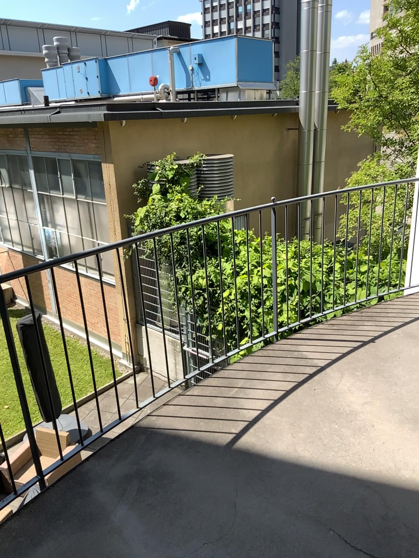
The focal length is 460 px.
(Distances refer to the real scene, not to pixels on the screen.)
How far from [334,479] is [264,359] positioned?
1117 mm

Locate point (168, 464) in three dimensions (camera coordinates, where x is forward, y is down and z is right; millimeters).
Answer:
(2244, 925, -196)

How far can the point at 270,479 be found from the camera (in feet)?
6.97

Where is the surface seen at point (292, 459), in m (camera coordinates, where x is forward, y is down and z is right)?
(2.24, 0.90, 0.40)

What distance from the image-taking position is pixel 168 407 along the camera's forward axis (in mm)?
2684

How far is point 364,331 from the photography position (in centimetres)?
349

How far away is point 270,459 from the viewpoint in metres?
2.25

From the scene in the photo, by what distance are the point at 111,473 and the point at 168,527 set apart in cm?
43

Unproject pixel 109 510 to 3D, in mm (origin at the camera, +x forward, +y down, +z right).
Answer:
(1991, 1017, -426)

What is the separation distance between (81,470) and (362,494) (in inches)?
50.9

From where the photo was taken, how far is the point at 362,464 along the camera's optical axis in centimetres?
219

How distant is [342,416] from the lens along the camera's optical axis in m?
2.54

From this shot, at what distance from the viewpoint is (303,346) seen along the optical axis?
330cm

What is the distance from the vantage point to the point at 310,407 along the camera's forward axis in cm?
262

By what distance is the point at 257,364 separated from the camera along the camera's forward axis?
10.2ft
